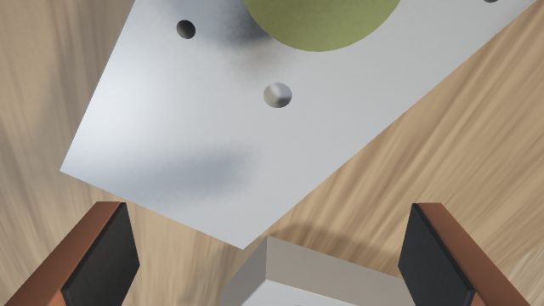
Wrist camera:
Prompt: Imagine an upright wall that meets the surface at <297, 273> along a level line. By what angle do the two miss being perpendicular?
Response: 90 degrees

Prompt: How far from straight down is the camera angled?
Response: 40 degrees

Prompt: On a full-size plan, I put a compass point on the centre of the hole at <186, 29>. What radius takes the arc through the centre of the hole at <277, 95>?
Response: 3 cm

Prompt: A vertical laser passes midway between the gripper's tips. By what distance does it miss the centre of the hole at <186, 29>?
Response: 4 cm

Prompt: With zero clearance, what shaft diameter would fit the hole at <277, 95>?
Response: 1 cm

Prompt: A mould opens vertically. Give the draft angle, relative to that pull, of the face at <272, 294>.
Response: 90 degrees

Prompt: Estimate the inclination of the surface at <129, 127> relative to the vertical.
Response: 90 degrees

